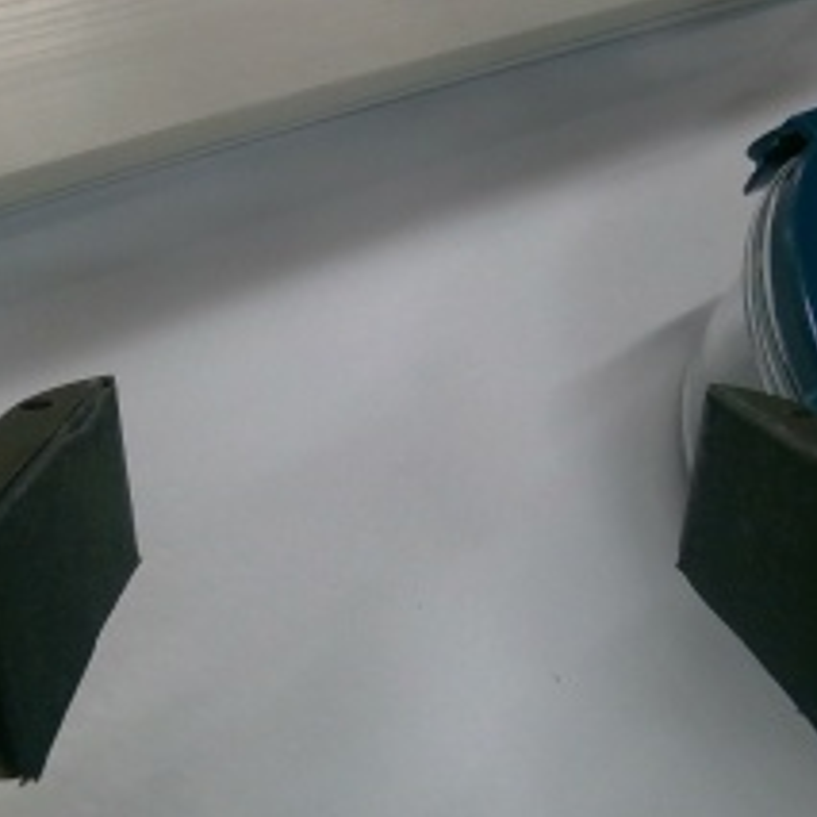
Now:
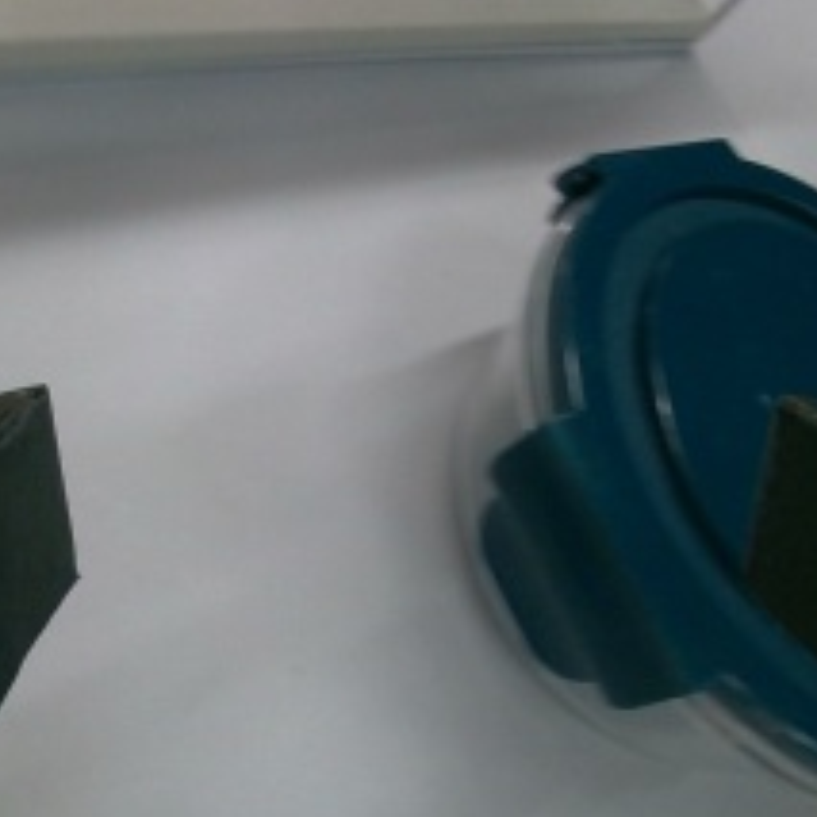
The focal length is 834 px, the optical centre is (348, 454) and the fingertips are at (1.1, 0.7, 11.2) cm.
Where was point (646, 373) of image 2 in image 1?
out of view
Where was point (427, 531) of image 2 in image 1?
[657, 525]
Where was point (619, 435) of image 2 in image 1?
out of view
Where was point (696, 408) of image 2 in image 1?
out of view
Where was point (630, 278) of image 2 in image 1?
out of view
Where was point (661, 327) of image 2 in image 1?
out of view
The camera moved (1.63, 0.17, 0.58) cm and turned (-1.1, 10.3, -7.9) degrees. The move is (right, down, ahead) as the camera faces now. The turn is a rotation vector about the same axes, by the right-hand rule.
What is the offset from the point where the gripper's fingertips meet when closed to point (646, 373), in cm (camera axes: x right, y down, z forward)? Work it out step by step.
Match in image 1: out of view, so can't triangulate
Depth ≈ 15.4 cm
Right of the camera = (x - centre x) * depth / focal length = (646 - 348) * 15.4 / 834 = 5.5 cm
Down from the camera = (y - centre y) * depth / focal length = (373 - 454) * 15.4 / 834 = -1.5 cm
From the fingertips = (right, down, depth) - fingertips = (5.5, -1.5, 15.4) - (1.1, 0.7, 11.2) = (4.4, -2.2, 4.2) cm
Between the fingers? no
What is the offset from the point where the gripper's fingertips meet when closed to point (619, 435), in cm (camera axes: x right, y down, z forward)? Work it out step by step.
Match in image 1: out of view, so can't triangulate
Depth ≈ 14.4 cm
Right of the camera = (x - centre x) * depth / focal length = (619 - 348) * 14.4 / 834 = 4.7 cm
Down from the camera = (y - centre y) * depth / focal length = (435 - 454) * 14.4 / 834 = -0.3 cm
From the fingertips = (right, down, depth) - fingertips = (4.7, -0.3, 14.4) - (1.1, 0.7, 11.2) = (3.6, -1.0, 3.2) cm
Between the fingers? no
